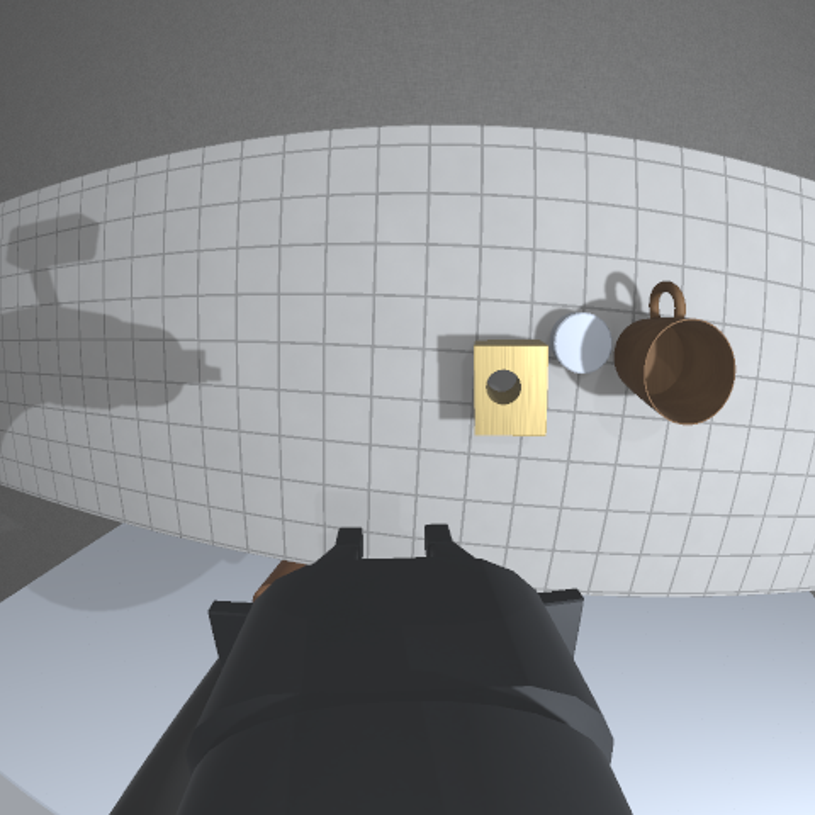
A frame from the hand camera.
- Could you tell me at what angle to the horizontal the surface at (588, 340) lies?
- 0 degrees
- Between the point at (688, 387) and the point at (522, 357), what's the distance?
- 17.2cm
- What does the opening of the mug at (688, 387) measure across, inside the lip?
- 8.3cm
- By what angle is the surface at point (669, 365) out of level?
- 0 degrees
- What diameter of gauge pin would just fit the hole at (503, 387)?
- 3.1cm
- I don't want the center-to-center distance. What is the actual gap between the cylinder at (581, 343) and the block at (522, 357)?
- 1.0cm
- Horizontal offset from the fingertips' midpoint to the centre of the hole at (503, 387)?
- 4.7cm
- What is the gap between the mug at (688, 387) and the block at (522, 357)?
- 7.3cm
